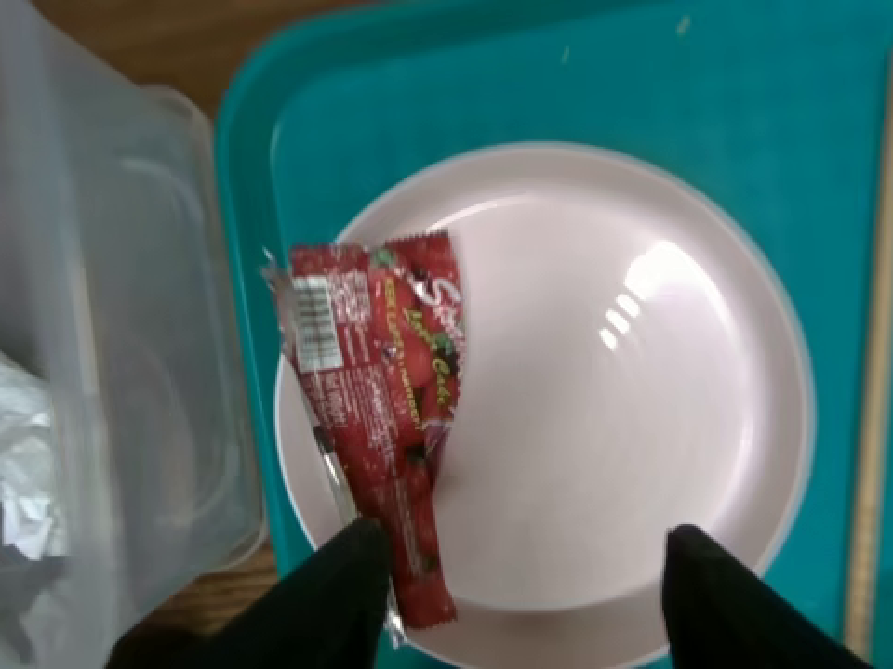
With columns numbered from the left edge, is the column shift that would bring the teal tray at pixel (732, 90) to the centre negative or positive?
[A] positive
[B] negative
[B]
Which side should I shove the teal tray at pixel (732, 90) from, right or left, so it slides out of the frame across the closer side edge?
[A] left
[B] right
[A]
